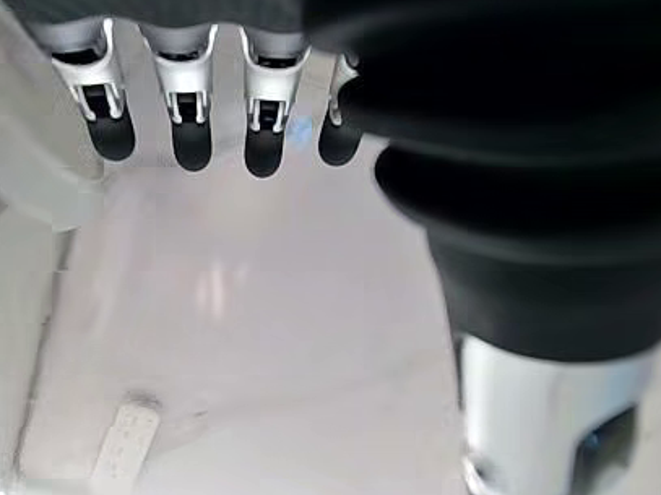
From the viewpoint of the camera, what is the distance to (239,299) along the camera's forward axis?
76.0 centimetres

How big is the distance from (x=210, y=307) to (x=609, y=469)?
69.6 centimetres

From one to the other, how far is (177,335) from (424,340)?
0.39 meters

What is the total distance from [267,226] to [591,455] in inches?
25.22

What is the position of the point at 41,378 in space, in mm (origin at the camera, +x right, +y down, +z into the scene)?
(-379, 172, 622)

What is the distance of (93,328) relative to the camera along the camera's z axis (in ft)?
2.44

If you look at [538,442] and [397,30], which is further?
[538,442]

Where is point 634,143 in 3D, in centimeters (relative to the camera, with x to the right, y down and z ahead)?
(3.2, -1.1, 6.0)

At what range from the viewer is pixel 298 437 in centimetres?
88.0

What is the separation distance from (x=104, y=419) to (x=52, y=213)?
635mm

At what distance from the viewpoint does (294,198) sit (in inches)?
28.06

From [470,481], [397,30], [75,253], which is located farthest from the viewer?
[75,253]

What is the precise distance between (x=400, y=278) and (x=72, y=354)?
1.630 ft

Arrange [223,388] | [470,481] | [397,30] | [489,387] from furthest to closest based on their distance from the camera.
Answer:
[223,388], [470,481], [489,387], [397,30]

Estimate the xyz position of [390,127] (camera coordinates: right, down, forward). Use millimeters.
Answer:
(8, -17, 73)

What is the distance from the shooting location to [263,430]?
867mm

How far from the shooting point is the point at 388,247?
75.9 centimetres

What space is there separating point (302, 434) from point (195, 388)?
0.21 meters

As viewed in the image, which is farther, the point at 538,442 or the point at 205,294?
the point at 205,294

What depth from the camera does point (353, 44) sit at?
70mm

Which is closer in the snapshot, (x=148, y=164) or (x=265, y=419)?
(x=148, y=164)

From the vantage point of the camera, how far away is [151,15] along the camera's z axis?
0.09 m

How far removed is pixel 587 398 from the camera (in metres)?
0.09
